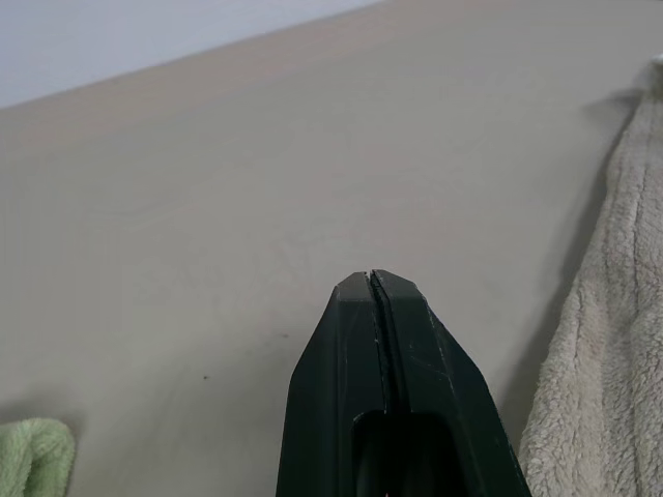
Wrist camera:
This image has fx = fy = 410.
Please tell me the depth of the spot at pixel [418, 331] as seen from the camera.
7.0 cm from the camera.
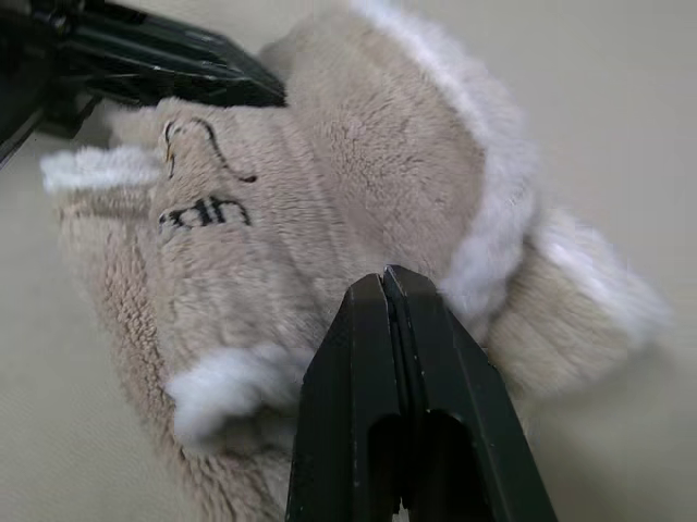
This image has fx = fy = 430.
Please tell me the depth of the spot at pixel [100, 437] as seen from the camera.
9.3 cm from the camera.
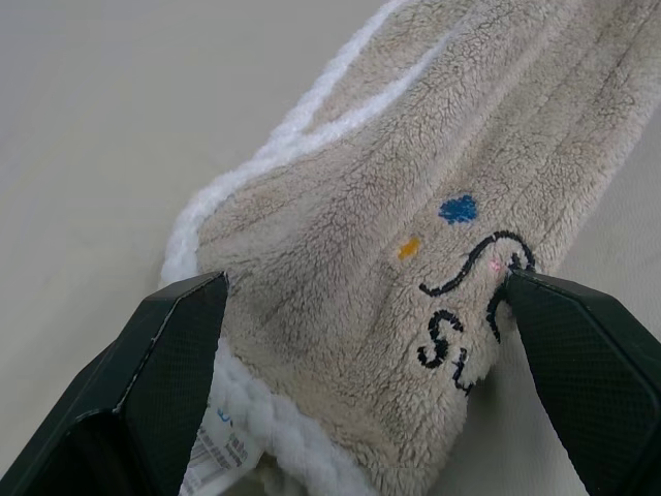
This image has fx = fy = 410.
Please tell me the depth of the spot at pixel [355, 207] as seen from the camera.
10.5 cm from the camera.
